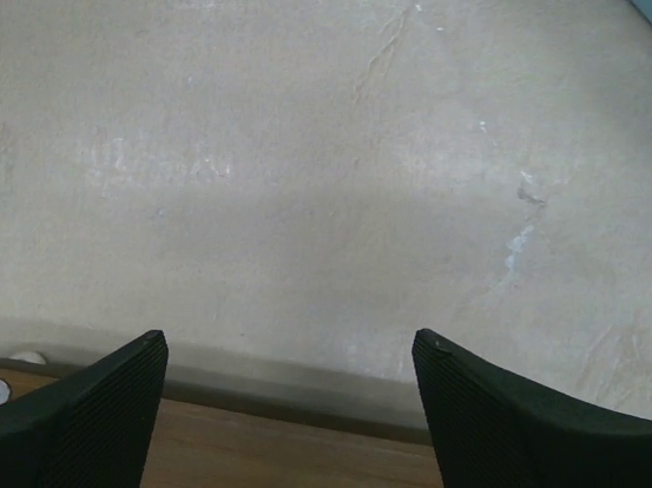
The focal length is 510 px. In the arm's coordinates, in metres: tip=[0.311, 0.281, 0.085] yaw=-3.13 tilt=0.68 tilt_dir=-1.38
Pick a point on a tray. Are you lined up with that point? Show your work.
Tray: pixel (284, 450)
Spot straight below the gripper: (314, 285)
Error right in the picture ≈ -0.010 m
Error up in the picture ≈ -0.062 m
Picture right, in the arm's axes = (cos(yaw), sin(yaw)) = (cos(-3.13), sin(-3.13)) = (-1.000, -0.012)
Picture up, in the arm's axes = (-sin(yaw), cos(yaw)) = (0.012, -1.000)
Move = error right × picture right + error up × picture up = -0.010 × (-1.000, -0.012) + (-0.062) × (0.012, -1.000) = (0.009, 0.062) m
Goal = tip + move = (0.311, 0.281) + (0.009, 0.062) = (0.320, 0.343) m
Length of the move = √(0.009² + 0.062²) = 0.063 m
Lined up (within 0.02 m)? 0.063 ≥ 0.02, so no
